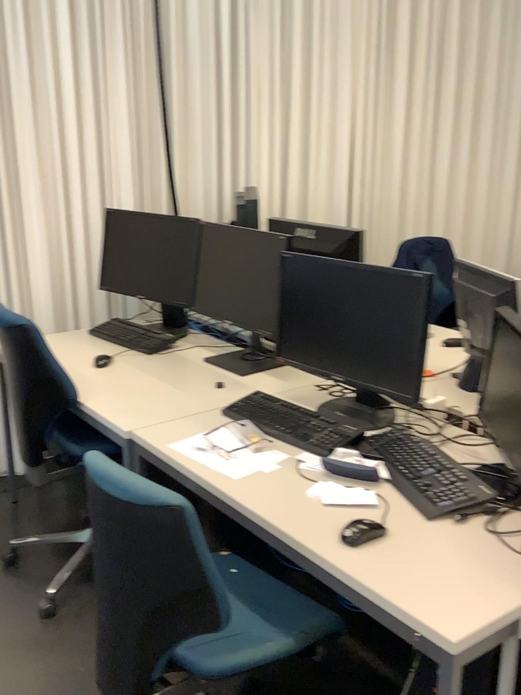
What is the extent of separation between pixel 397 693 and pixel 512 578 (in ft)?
2.57

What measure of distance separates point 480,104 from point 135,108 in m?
2.48

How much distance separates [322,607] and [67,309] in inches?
81.8

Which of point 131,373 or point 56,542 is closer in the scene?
point 131,373

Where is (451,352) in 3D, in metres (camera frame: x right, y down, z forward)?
(0.70, 0.02, 2.84)

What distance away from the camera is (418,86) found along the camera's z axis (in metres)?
4.60

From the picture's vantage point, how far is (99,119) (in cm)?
346

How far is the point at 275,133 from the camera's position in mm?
4036

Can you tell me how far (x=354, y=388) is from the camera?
245cm

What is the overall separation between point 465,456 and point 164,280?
5.02 ft

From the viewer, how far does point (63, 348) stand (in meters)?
3.04

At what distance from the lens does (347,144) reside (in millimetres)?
4349

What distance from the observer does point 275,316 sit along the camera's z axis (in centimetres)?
250

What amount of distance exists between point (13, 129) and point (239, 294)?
1322mm

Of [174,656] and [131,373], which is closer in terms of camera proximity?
[174,656]

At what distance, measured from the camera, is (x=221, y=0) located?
3686mm

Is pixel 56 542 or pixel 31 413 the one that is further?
pixel 56 542

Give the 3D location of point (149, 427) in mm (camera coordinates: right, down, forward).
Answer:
(-333, 241, 2279)

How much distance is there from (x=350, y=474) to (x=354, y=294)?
0.54m

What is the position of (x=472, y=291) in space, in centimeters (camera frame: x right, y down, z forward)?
(70, -18, 254)

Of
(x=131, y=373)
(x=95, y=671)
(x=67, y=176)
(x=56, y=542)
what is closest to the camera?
(x=95, y=671)

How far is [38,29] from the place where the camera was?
3.21 meters

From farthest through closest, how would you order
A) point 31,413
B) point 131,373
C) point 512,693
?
point 131,373 > point 31,413 > point 512,693
